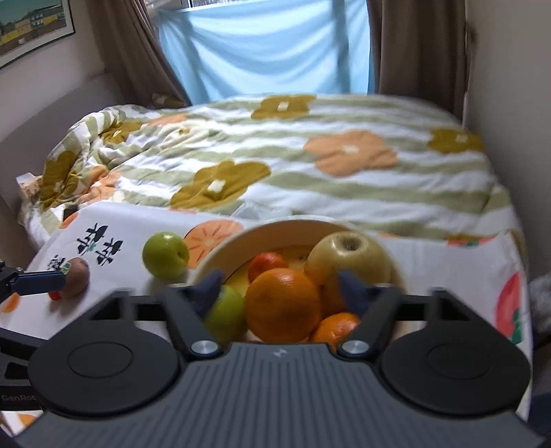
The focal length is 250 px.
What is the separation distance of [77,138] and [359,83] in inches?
59.22

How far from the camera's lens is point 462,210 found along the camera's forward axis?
0.499 metres

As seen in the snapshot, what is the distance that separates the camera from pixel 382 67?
3.530ft

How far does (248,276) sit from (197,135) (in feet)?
3.004

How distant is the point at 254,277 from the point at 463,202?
0.559 metres

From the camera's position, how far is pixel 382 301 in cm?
8.1

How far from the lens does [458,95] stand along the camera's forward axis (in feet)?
3.154

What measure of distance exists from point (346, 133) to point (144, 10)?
4.931ft

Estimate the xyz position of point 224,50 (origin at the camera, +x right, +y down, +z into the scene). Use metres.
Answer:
(-0.334, -0.989, 1.335)

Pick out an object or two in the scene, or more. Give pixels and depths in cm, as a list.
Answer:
- large orange (282, 305): 16.8 cm
- kiwi (76, 277): 25.5 cm
- bowl (220, 254): 25.2 cm

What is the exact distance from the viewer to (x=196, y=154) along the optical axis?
0.909m

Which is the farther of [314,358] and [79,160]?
[79,160]

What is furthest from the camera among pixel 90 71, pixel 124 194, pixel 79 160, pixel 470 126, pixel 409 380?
pixel 90 71

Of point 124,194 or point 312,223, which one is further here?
point 124,194

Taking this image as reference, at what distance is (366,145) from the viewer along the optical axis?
2.512 feet

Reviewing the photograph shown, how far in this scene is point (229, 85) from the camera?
148.9cm

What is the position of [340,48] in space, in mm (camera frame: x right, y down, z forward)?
(347, -918, 1202)

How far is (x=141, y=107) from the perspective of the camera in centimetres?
140.8
